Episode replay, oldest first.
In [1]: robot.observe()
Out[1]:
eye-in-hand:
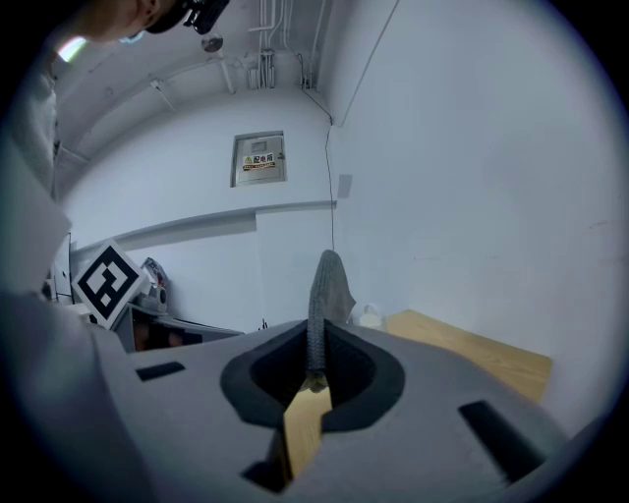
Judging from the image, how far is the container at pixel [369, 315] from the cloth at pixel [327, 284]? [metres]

0.214

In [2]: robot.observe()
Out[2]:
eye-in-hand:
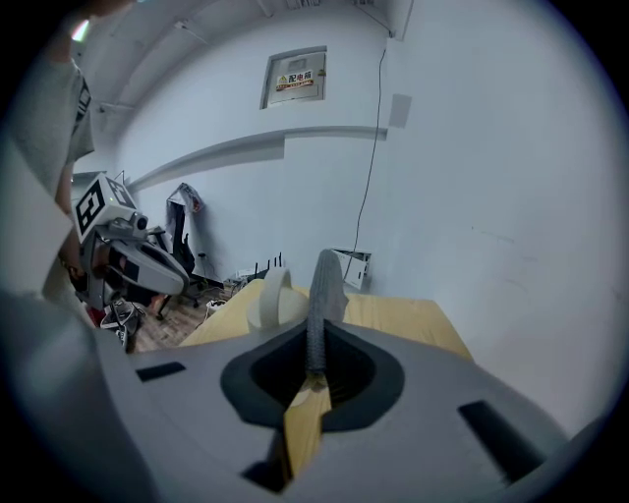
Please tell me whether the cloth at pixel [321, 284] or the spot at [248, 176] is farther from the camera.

spot at [248, 176]

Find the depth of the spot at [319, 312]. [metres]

0.098

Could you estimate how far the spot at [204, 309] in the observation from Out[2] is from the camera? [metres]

1.183

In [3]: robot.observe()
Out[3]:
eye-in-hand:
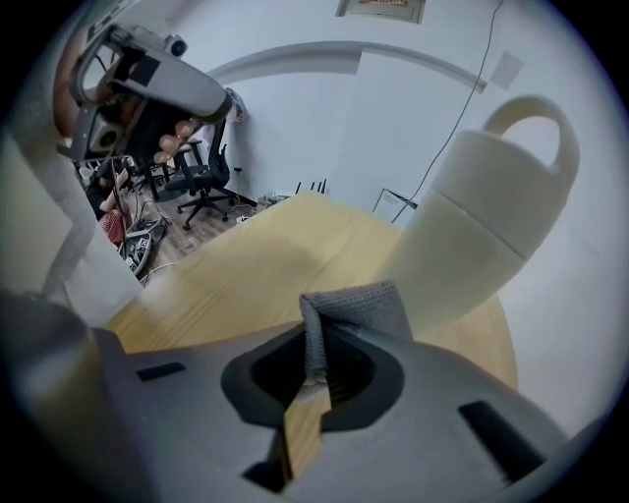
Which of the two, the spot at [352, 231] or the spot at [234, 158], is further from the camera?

spot at [234, 158]

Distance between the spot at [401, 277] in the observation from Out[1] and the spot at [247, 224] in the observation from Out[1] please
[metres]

1.184

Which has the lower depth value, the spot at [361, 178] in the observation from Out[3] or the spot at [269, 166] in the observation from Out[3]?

spot at [361, 178] in the observation from Out[3]

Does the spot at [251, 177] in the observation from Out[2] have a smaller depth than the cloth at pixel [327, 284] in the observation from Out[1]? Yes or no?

No

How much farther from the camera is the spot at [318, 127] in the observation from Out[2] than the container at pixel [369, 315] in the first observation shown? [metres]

0.496

